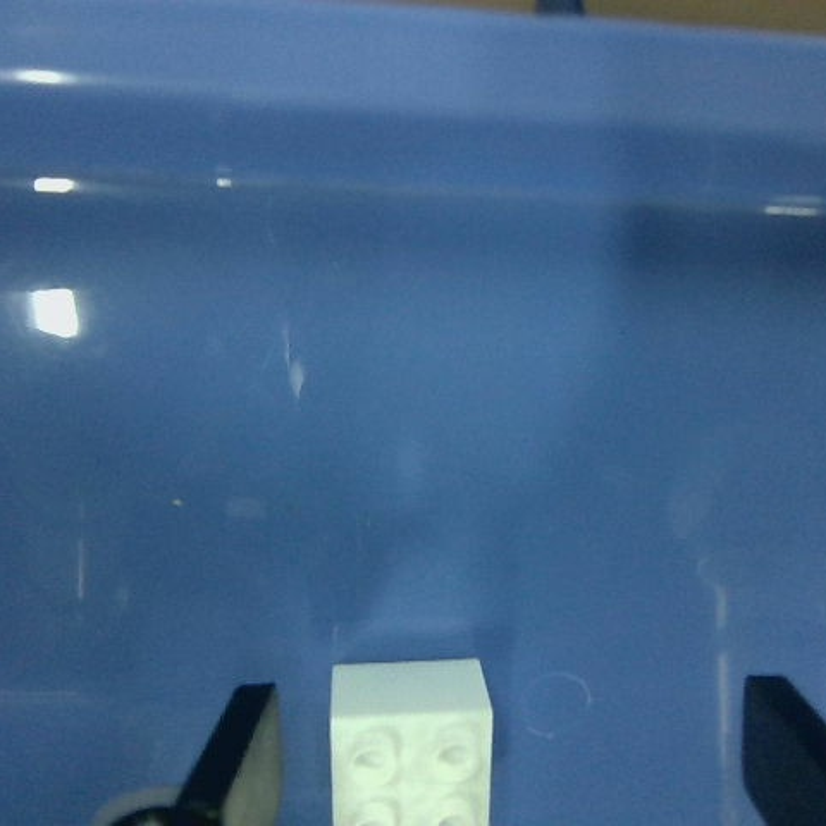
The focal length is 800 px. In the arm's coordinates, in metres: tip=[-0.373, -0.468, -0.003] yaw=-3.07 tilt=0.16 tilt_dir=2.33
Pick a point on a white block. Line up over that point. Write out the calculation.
White block: at (410, 721)
Where the gripper would land: (498, 679)
Gap right in the image ~ -0.020 m
Gap up in the image ~ 0.004 m
Image right, in the arm's axes = (cos(yaw), sin(yaw)) = (cos(-3.07), sin(-3.07)) = (-0.997, -0.072)
Image up, in the arm's axes = (-sin(yaw), cos(yaw)) = (0.072, -0.997)
Move = gap right * image right + gap up * image up = -0.020 * (-0.997, -0.072) + 0.004 * (0.072, -0.997) = (0.020, -0.003) m
Target = tip + move = (-0.373, -0.468) + (0.020, -0.003) = (-0.353, -0.471) m
Length of the move = sqrt(0.020**2 + (-0.003)**2) = 0.02022 m
Lined up to begin with (within 0.02 m)? 0.02022 >= 0.02, so no
